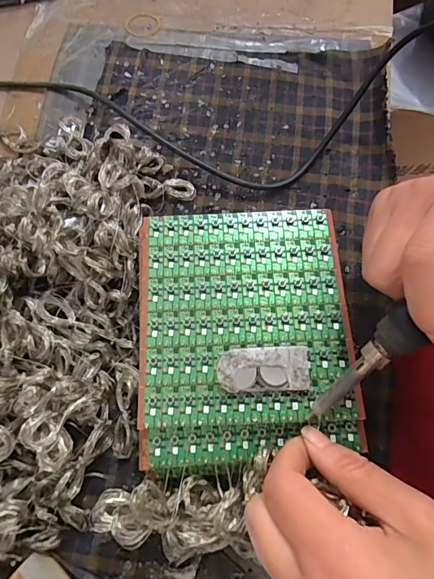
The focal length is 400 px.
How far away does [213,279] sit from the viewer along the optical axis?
258 millimetres

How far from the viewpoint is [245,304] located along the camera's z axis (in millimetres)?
254

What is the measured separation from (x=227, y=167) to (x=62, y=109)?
147 millimetres

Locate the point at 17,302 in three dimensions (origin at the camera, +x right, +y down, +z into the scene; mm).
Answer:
(-131, 6, 268)

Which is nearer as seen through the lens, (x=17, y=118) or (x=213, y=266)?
(x=213, y=266)

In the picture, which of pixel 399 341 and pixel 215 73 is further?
pixel 215 73

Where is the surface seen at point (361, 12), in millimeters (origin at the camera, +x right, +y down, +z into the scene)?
(132, -253, 331)

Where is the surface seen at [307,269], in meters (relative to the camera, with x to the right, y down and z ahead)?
(0.058, -0.015, 0.259)

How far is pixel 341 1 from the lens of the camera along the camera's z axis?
33.5 cm

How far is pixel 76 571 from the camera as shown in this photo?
26.6 cm

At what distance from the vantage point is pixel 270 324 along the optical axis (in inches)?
9.90

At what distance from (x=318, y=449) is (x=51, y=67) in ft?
1.158

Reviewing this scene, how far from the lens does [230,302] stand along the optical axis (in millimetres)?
254

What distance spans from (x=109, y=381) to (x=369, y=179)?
0.786 ft

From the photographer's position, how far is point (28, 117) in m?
0.319

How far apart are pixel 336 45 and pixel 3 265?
1.061ft

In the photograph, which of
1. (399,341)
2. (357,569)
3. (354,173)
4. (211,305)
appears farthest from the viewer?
(354,173)

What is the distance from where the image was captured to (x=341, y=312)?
25.3 centimetres

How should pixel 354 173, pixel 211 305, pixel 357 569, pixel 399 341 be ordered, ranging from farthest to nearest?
pixel 354 173 → pixel 211 305 → pixel 399 341 → pixel 357 569

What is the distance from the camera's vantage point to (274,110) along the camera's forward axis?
316 millimetres

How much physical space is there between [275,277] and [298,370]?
58mm

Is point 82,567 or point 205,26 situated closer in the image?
point 82,567

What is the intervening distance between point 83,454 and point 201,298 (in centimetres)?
11.6
